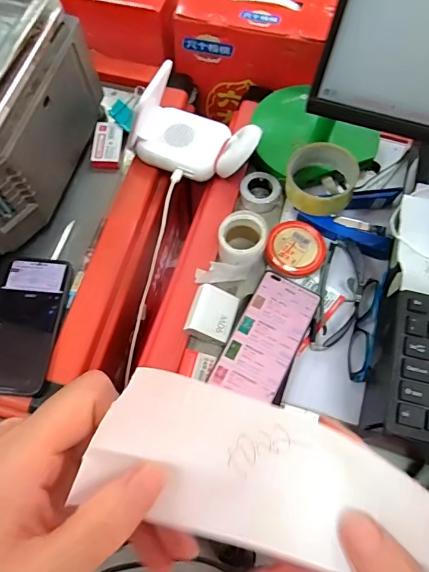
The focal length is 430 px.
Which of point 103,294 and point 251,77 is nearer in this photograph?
point 103,294

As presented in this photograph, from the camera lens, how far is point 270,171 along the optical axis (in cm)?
56.8

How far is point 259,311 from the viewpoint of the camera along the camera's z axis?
19.07 inches

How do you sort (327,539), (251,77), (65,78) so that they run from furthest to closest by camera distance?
(251,77)
(65,78)
(327,539)

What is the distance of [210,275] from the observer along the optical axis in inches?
19.30

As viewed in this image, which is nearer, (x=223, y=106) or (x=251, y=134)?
(x=251, y=134)

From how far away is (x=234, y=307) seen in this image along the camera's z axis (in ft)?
1.627

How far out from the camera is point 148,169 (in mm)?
576

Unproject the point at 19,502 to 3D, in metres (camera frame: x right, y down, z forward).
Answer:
(-0.062, 0.069, 0.135)

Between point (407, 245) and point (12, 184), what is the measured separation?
1.338 ft

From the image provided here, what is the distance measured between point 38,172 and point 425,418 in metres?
0.459

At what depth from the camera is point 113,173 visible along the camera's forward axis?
0.589 metres

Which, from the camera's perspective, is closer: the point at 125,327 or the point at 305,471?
the point at 305,471

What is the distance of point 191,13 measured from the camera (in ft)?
1.935

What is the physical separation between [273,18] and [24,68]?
13.75 inches

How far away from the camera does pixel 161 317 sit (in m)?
0.508

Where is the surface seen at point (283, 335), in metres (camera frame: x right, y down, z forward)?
(0.077, 0.055, 0.476)

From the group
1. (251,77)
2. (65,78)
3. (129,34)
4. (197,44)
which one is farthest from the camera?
(129,34)

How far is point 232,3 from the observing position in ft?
1.974

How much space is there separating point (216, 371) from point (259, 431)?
0.282 meters

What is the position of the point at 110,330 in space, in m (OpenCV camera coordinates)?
(-0.125, 0.053, 0.516)

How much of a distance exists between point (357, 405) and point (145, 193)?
0.365 meters

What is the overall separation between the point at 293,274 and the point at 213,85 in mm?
362
